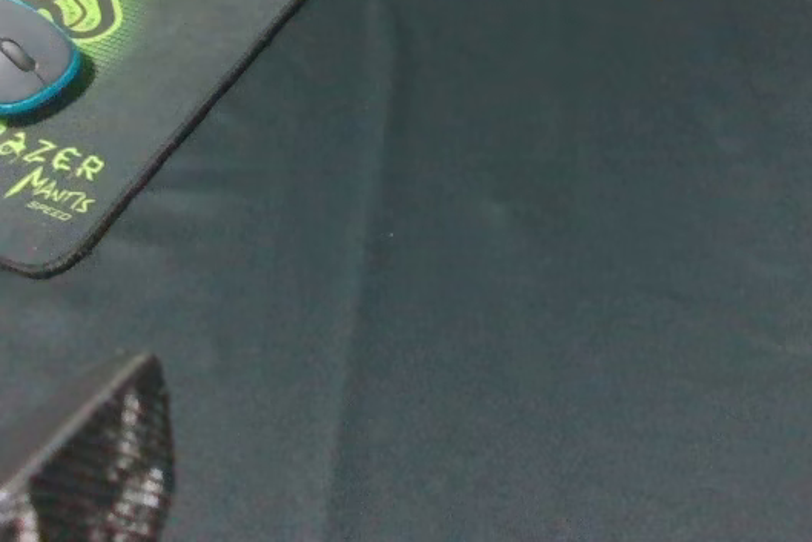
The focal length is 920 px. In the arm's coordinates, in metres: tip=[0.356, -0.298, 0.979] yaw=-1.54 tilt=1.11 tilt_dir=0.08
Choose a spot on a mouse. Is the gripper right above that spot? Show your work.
Mouse: pixel (39, 54)
Going straight down, the gripper lands: below the image
Offset right in the image ≈ -0.253 m
Offset up in the image ≈ 0.306 m
Image right, in the arm's axes = (cos(yaw), sin(yaw)) = (cos(-1.54), sin(-1.54)) = (0.031, -1.000)
Image up, in the arm's axes = (-sin(yaw), cos(yaw)) = (1.000, 0.031)
Move = offset right * image right + offset up * image up = -0.253 * (0.031, -1.000) + 0.306 * (1.000, 0.031) = (0.298, 0.262) m
Goal = tip + move = (0.356, -0.298) + (0.298, 0.262) = (0.654, -0.036) m
Distance to move = sqrt(0.298^2 + 0.262^2) = 0.397 m
Lined up (within 0.02 m)? 0.397 >= 0.02, so no
